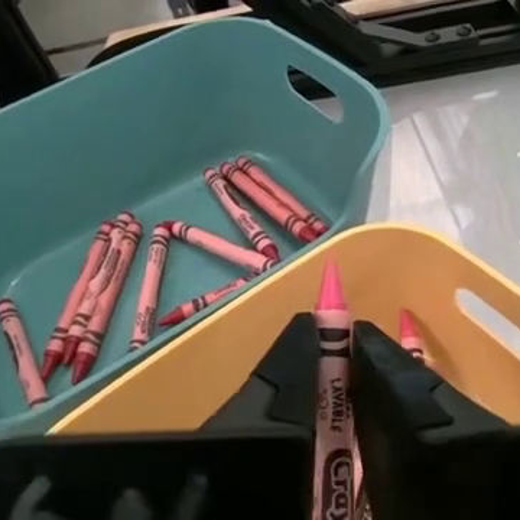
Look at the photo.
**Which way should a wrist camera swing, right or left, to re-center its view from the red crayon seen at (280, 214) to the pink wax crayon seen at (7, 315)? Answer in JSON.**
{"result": "left"}

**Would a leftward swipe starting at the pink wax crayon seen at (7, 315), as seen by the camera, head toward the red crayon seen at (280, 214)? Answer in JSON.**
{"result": "no"}

